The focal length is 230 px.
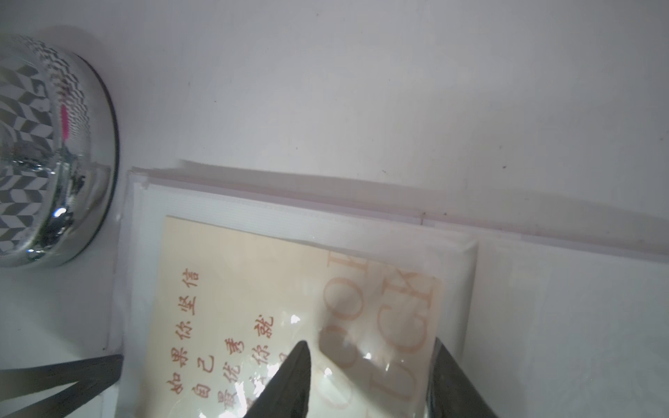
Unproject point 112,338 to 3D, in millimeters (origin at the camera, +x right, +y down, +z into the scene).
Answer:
(-160, 81, 163)

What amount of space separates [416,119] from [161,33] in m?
0.18

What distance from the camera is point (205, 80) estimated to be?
0.15m

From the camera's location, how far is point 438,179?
0.11m

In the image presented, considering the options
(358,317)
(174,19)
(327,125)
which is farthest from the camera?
(174,19)

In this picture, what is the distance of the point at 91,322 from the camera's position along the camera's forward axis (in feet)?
0.55

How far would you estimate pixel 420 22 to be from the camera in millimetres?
120

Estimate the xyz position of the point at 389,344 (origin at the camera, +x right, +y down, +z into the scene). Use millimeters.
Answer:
(20, 51, 98)

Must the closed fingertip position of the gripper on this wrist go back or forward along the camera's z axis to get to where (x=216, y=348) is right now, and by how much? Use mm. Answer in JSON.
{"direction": "forward", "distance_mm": 29}

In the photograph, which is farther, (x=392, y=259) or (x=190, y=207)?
(x=190, y=207)

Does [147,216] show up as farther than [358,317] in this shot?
Yes

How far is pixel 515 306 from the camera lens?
10.4 cm

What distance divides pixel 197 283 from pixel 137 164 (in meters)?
0.10

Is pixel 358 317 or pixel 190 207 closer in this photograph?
pixel 358 317

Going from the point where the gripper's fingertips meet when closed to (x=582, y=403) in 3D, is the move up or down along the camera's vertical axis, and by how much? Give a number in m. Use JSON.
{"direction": "down", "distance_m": 0.022}

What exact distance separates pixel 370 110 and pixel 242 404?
157 mm

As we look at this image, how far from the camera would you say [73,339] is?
172 millimetres

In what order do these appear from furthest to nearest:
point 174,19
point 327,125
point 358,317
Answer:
point 174,19, point 327,125, point 358,317

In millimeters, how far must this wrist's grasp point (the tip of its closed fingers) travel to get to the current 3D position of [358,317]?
12

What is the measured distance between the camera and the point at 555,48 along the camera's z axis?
4.16 inches

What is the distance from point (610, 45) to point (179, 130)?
0.23 meters

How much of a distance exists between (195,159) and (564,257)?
20.1cm

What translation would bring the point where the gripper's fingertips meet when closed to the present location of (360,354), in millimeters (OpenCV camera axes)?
(3, 5, 6)

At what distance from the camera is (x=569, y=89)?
0.340ft

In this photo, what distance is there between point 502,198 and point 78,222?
0.26 m

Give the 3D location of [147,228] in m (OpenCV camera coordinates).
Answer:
(-0.122, 0.008, 0.146)

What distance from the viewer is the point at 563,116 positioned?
0.339 feet
